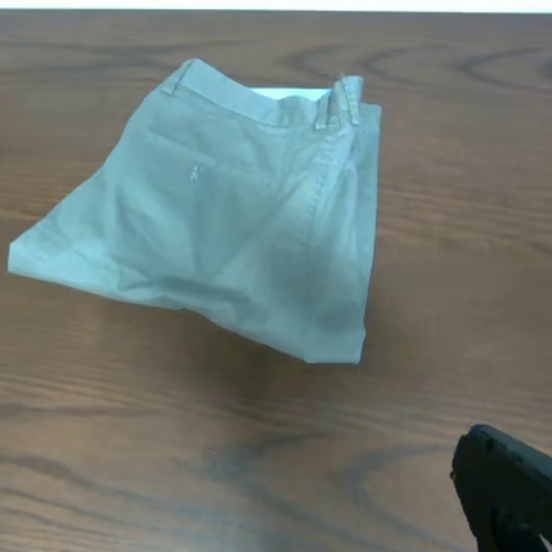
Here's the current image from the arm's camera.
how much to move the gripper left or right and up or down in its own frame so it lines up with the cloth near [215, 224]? 0.6 centimeters to the left, 8.6 centimeters down
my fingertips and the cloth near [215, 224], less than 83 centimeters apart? yes
